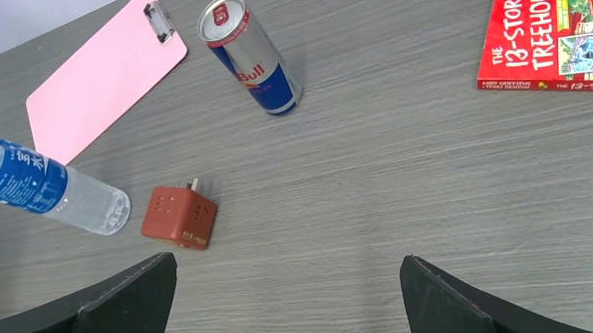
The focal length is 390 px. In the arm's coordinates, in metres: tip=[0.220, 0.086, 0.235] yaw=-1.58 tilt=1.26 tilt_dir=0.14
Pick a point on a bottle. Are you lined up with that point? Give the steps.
Bottle: pixel (14, 174)
Going straight down, the gripper lands at: (397, 320)
Error right in the picture ≈ -0.333 m
Error up in the picture ≈ 0.136 m
Picture right, in the arm's axes = (cos(yaw), sin(yaw)) = (cos(-1.58), sin(-1.58)) = (-0.009, -1.000)
Picture up, in the arm's axes = (-sin(yaw), cos(yaw)) = (1.000, -0.009)
Move = error right × picture right + error up × picture up = -0.333 × (-0.009, -1.000) + 0.136 × (1.000, -0.009) = (0.139, 0.332) m
Goal = tip + move = (0.220, 0.086) + (0.139, 0.332) = (0.359, 0.418) m
Length of the move = √(0.139² + 0.332²) = 0.360 m
Lined up (within 0.02 m)? 0.360 ≥ 0.02, so no
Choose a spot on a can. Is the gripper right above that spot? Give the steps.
Can: pixel (230, 30)
Going straight down, the gripper lands at: (397, 320)
Error right in the picture ≈ -0.100 m
Error up in the picture ≈ 0.240 m
Picture right, in the arm's axes = (cos(yaw), sin(yaw)) = (cos(-1.58), sin(-1.58)) = (-0.009, -1.000)
Picture up, in the arm's axes = (-sin(yaw), cos(yaw)) = (1.000, -0.009)
Move = error right × picture right + error up × picture up = -0.100 × (-0.009, -1.000) + 0.240 × (1.000, -0.009) = (0.241, 0.098) m
Goal = tip + move = (0.220, 0.086) + (0.241, 0.098) = (0.461, 0.184) m
Length of the move = √(0.241² + 0.098²) = 0.260 m
Lined up (within 0.02 m)? 0.260 ≥ 0.02, so no
